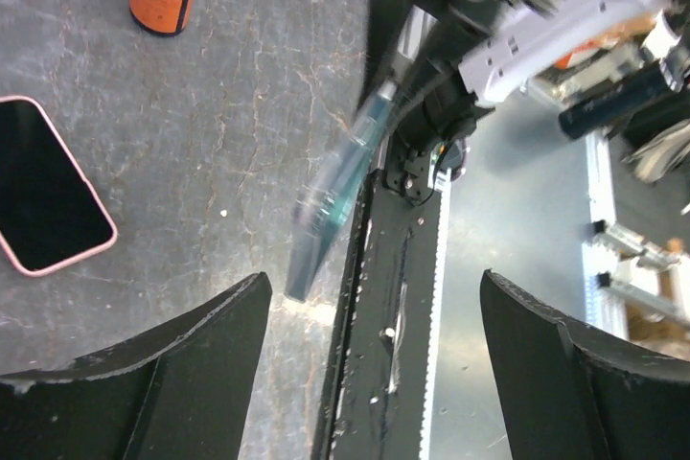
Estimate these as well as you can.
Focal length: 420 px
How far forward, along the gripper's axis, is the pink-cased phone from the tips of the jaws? 0.142 m
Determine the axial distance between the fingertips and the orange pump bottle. 0.365 m
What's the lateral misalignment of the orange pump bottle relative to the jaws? 0.227 m left
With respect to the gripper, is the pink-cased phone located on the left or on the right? Left
